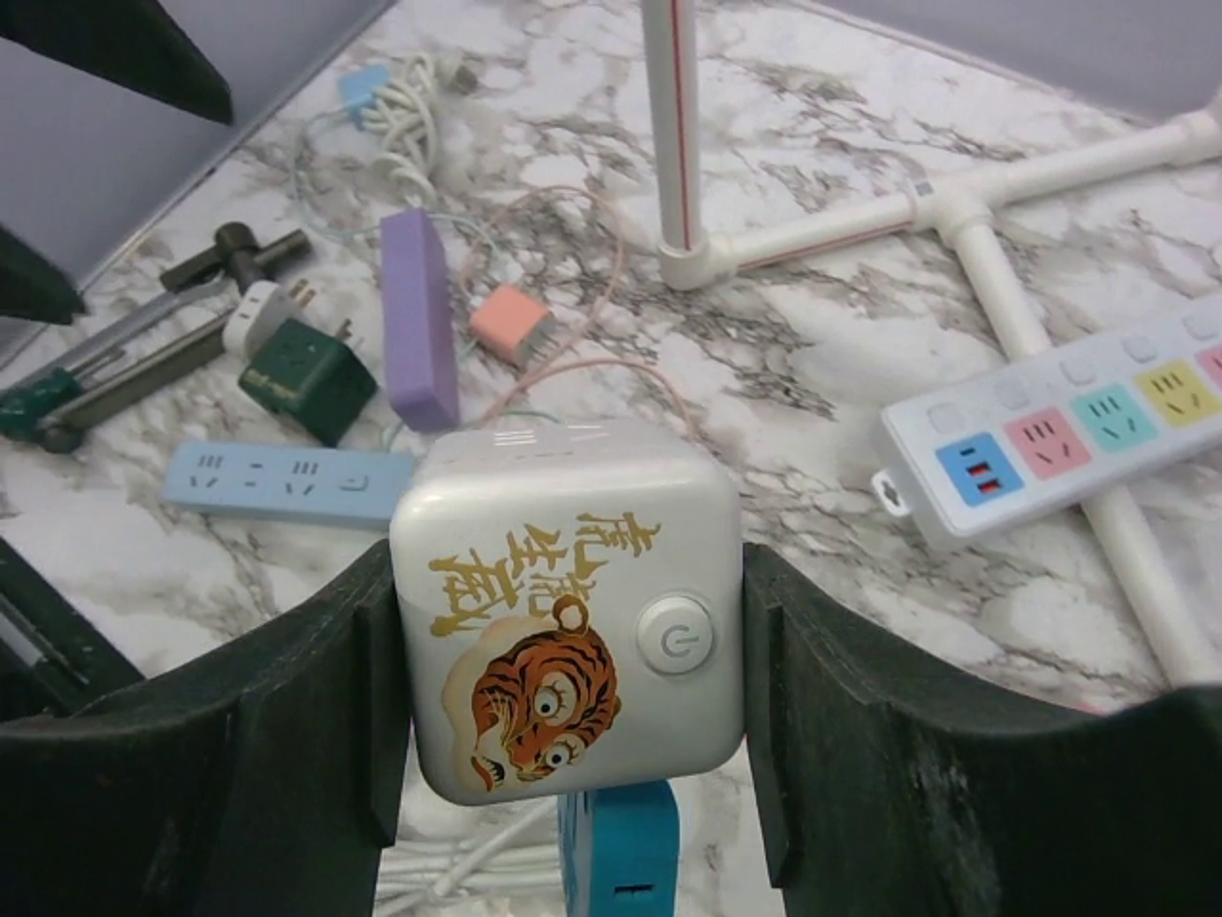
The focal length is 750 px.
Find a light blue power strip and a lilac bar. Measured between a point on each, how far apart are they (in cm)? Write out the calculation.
Light blue power strip: pixel (346, 488), depth ≈ 46.0 cm
Lilac bar: pixel (422, 363), depth ≈ 46.5 cm
Gap across the image ≈ 9.0 cm
Depth gap = 46.5 − 46.0 = 0.5 cm
Straight-line distance = √(gap across the image² + depth gap²) = √(9.0² + 0.5²) = 9.0 cm
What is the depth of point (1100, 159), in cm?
49.9
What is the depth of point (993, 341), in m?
0.48
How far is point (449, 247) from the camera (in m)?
0.57
